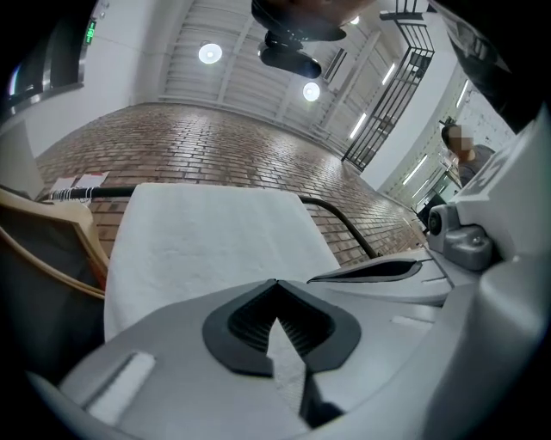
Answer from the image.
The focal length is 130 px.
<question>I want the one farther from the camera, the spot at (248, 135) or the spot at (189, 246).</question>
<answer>The spot at (248, 135)</answer>
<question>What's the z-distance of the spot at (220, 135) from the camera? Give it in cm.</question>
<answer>116.1 cm</answer>
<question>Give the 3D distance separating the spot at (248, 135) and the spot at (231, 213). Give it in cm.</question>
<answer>167.6 cm</answer>
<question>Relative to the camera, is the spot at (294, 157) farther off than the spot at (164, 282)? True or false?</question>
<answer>True</answer>
